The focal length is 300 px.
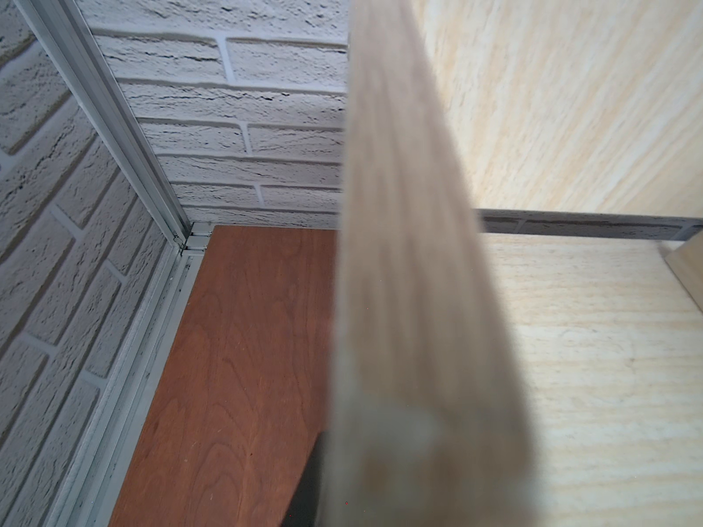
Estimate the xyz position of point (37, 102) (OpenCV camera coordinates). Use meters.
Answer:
(-0.309, -0.149, 0.300)

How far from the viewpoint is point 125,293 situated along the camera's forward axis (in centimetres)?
42.9

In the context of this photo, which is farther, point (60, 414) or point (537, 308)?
point (60, 414)

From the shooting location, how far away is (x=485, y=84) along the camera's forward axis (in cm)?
9.9

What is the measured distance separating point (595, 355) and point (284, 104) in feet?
1.269

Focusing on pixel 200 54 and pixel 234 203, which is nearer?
pixel 200 54

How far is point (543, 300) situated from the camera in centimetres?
14.6

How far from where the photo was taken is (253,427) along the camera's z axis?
34.3cm

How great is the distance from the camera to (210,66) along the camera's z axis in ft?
1.140

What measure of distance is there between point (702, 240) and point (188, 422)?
1.512ft

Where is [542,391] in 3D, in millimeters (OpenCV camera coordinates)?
(83, 52, 124)

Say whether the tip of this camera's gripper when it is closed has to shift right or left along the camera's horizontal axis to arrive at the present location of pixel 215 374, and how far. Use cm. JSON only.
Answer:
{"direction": "left", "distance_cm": 17.3}

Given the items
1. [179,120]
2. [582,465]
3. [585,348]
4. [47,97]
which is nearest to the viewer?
[582,465]

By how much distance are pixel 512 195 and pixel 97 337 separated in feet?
1.598

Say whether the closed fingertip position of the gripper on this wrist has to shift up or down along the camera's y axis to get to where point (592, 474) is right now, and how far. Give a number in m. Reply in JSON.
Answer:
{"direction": "down", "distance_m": 0.024}

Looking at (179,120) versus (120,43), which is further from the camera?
(179,120)

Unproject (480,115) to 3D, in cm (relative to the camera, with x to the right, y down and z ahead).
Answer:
(4.7, -5.1, 10.7)

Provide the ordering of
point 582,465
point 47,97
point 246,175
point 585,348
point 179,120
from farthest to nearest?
point 246,175, point 179,120, point 47,97, point 585,348, point 582,465

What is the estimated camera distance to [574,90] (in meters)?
0.099

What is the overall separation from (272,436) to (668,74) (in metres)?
0.395

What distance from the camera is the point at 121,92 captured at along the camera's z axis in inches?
14.67

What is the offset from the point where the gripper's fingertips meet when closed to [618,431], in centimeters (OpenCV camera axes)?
(10.6, 1.2, 2.1)

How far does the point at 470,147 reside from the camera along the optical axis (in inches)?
4.63

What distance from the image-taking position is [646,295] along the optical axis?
0.147 meters

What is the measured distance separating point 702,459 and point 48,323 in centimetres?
50.9

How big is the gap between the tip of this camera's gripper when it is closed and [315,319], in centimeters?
33.0

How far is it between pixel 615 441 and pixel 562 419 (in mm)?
20
